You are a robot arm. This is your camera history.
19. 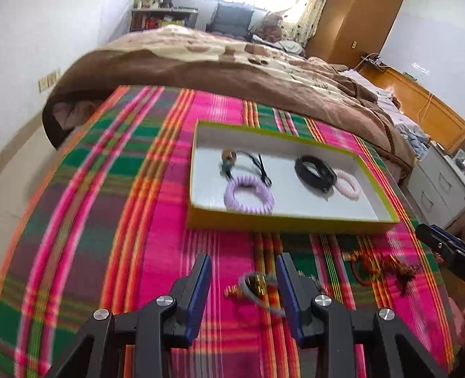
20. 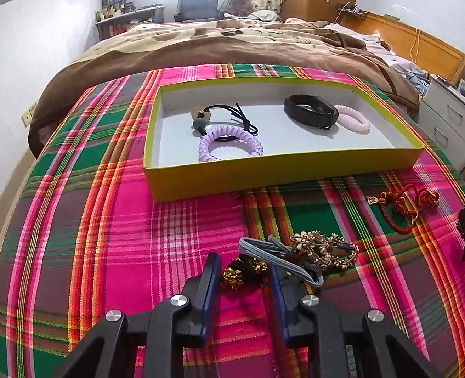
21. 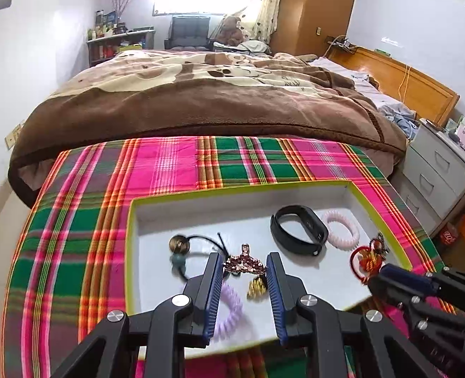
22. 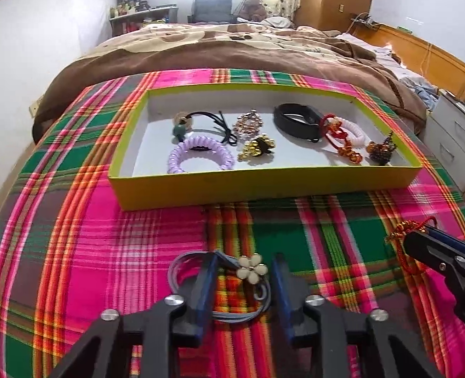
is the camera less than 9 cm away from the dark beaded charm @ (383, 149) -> No
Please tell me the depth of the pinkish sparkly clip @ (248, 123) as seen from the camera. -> The pinkish sparkly clip @ (248, 123) has a depth from the camera of 22.4 cm.
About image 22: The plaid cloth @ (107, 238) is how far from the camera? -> The distance between the lens and the plaid cloth @ (107, 238) is 13.1 cm.
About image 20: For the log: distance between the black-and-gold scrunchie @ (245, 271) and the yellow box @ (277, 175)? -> The Euclidean distance from the black-and-gold scrunchie @ (245, 271) to the yellow box @ (277, 175) measures 7.3 cm.
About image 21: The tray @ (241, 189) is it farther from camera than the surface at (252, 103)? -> No
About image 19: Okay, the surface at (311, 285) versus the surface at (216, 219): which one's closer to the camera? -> Of the surface at (311, 285) and the surface at (216, 219), the one in front from the camera's view is the surface at (311, 285).
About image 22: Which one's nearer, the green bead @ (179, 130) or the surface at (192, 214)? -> Depth-wise, of the green bead @ (179, 130) and the surface at (192, 214), the nearer is the surface at (192, 214).
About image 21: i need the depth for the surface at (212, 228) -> Seen from the camera, the surface at (212, 228) lies at a depth of 22.8 cm.
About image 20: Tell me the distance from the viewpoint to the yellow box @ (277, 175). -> Seen from the camera, the yellow box @ (277, 175) lies at a depth of 15.5 cm.
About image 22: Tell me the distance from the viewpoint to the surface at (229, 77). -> The surface at (229, 77) has a depth from the camera of 33.2 cm.
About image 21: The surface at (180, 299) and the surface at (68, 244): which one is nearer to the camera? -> From the camera's viewpoint, the closer of the surface at (180, 299) and the surface at (68, 244) is the surface at (180, 299).
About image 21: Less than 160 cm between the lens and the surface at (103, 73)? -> Yes
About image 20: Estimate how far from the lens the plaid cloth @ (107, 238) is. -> The photo places the plaid cloth @ (107, 238) at a depth of 13.3 cm.
